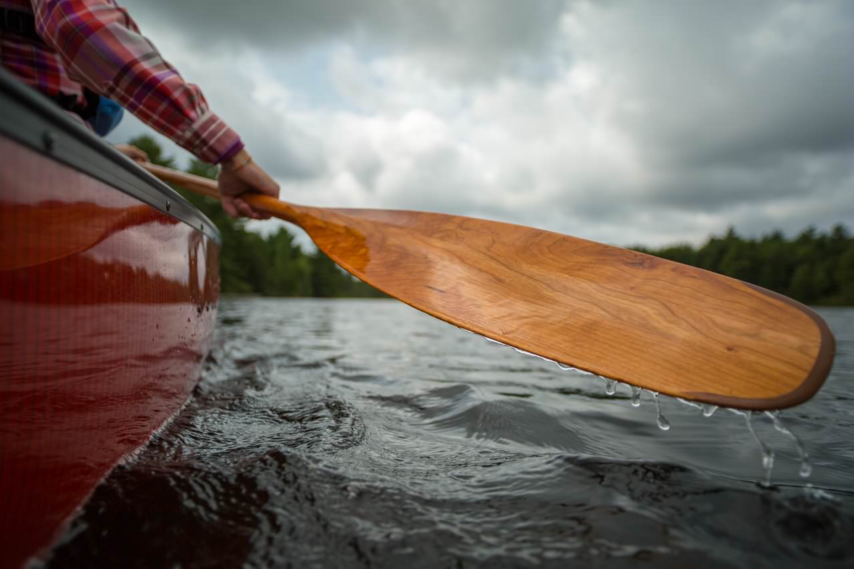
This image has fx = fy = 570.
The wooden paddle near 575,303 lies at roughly 54.4 cm from the camera.
